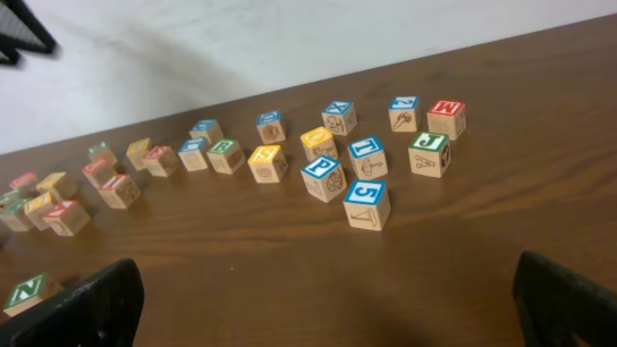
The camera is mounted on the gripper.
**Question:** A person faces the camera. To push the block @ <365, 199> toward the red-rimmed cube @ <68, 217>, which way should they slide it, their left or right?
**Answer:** right

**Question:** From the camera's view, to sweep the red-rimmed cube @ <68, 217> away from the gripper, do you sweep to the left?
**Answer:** yes

